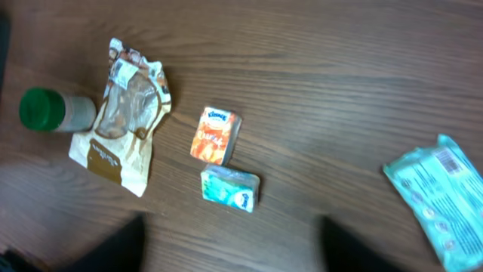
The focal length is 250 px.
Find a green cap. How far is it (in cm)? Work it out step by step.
Position in the image: (42, 106)
Opposite edges: (19, 109), (65, 109)
Apparent size = 65 - 19 = 46 px
Actual size ≈ 6.9 cm
Distance = focal length × actual size / apparent size = 250 × 6.9 / 46 = 37.5 cm
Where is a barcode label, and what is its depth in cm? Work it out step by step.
Position in the image: (124, 69)
Opposite edges: (116, 83), (128, 63)
Apparent size = √((128 - 116)² + (83 - 63)²) = 23 px
Actual size ≈ 3.8 cm
Distance = focal length × actual size / apparent size = 250 × 3.8 / 23 = 41.3 cm
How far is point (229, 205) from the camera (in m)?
0.326
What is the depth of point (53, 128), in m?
0.372
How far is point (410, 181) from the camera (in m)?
0.270
